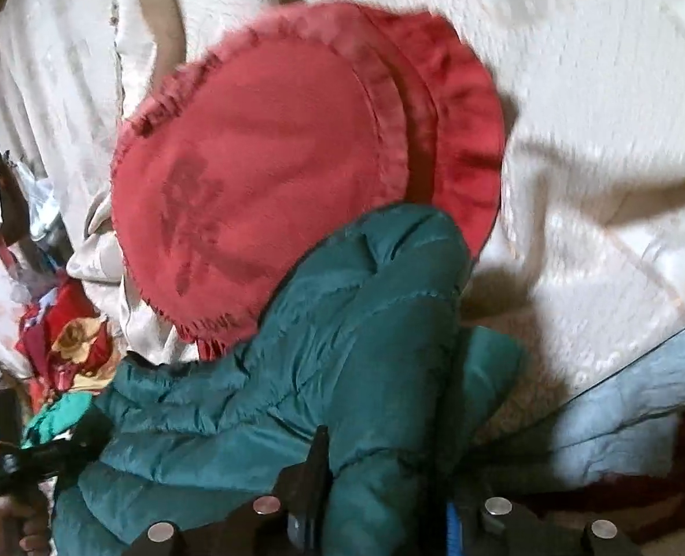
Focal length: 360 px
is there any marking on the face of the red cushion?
yes, there's a darker design on it, with some lettering near the lower edge.
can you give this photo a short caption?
a gripper's view of a puffy garment and frilled cushions lying on a pale bedspread.
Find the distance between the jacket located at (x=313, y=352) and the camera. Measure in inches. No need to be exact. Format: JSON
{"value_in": 6}
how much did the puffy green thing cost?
can't tell from a photo
